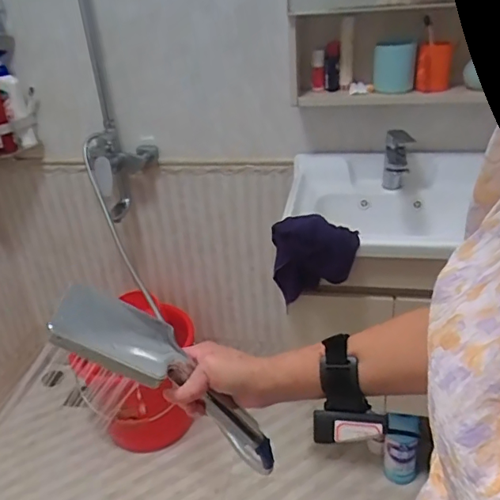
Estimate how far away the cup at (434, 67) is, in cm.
104.1
